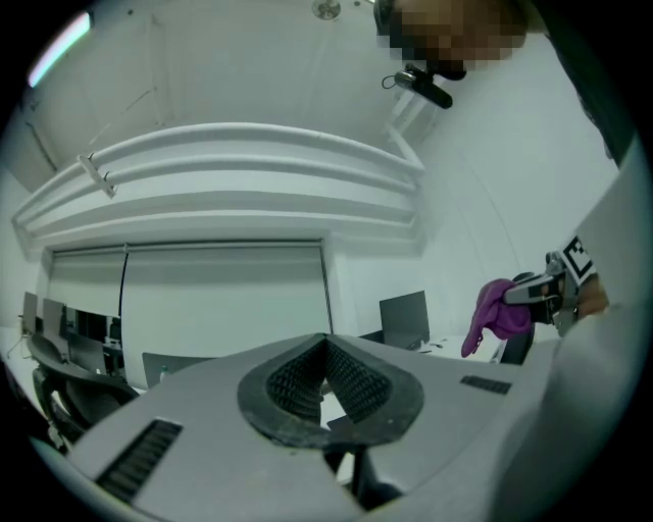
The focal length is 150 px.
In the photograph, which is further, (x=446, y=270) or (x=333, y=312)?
(x=446, y=270)

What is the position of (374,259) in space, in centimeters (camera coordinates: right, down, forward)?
(42.3, -0.2, 126.6)

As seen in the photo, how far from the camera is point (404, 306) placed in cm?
94.1

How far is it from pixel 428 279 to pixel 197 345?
206.7cm

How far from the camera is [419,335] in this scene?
0.97 meters

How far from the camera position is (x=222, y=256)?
1.04m

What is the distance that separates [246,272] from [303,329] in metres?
0.60

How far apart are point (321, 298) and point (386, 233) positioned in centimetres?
85.4

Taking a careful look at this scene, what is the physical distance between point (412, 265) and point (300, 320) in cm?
117.6

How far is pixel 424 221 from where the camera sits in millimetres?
1459

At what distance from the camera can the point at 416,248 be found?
1.52 metres

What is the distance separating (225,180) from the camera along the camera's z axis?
90.6 cm

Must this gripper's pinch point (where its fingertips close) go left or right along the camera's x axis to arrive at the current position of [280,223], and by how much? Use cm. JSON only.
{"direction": "left", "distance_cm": 32.8}

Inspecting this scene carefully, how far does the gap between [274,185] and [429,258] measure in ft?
5.18

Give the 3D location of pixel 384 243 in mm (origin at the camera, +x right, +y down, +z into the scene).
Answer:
(546, -153, 1364)

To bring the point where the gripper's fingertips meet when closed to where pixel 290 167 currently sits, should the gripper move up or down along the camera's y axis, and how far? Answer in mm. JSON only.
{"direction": "up", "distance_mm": 600}

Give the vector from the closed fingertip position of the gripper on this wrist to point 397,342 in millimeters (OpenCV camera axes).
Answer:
(432, 449, 709)

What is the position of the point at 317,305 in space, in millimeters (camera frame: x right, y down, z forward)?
(-57, 358, 1172)

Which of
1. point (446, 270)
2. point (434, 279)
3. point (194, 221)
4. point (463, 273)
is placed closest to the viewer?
point (194, 221)

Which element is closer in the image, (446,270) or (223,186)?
(223,186)

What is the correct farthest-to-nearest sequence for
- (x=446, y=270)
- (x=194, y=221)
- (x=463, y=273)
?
(x=446, y=270) → (x=463, y=273) → (x=194, y=221)

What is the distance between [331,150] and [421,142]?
1.53 metres

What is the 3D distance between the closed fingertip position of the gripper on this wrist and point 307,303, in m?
1.09

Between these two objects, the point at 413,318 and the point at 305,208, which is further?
the point at 305,208

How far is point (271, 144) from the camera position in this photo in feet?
4.28

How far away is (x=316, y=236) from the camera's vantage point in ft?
4.17

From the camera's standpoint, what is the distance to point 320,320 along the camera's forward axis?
1.14 metres
